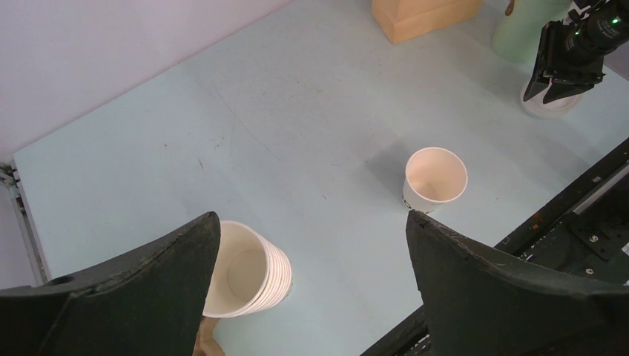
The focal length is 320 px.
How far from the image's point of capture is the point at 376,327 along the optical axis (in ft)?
1.603

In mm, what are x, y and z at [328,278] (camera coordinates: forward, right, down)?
(521, 20, 162)

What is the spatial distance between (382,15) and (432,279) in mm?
715

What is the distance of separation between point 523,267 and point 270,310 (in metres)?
0.483

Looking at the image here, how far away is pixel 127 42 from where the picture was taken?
63.4cm

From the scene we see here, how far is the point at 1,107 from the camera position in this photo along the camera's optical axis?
0.591 m

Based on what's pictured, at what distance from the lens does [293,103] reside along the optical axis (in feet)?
2.168

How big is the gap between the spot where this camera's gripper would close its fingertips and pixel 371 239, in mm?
412

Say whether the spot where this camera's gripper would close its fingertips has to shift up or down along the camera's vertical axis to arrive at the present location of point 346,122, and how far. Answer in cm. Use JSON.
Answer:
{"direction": "up", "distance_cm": 13.0}

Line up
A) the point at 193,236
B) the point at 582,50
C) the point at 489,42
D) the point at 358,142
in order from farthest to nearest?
the point at 489,42 > the point at 358,142 > the point at 582,50 > the point at 193,236

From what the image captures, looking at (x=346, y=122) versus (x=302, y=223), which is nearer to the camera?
(x=302, y=223)

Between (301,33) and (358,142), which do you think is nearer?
(358,142)

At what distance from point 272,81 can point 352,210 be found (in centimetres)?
33.2

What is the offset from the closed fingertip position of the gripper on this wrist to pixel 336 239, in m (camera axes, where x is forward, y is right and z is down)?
(0.395, 0.036, 0.086)

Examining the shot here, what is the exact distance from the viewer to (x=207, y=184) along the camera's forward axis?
0.603 metres

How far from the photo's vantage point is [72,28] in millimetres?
563

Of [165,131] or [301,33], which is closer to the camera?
[165,131]

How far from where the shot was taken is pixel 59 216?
0.598 metres

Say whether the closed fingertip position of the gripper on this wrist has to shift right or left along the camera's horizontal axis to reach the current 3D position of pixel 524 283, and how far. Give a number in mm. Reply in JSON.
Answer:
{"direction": "right", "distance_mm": 45}

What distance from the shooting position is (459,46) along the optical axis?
68.9 cm

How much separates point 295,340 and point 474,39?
0.703m

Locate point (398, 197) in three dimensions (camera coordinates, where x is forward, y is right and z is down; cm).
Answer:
(56.7, 14.6, 3.3)

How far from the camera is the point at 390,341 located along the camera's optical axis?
1.580 feet

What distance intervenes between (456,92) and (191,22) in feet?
1.889

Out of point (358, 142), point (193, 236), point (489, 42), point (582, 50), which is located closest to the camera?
point (193, 236)

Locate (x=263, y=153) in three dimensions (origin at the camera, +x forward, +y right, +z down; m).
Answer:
(0.621, -0.102, -0.051)

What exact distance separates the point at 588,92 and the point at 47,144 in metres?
1.111
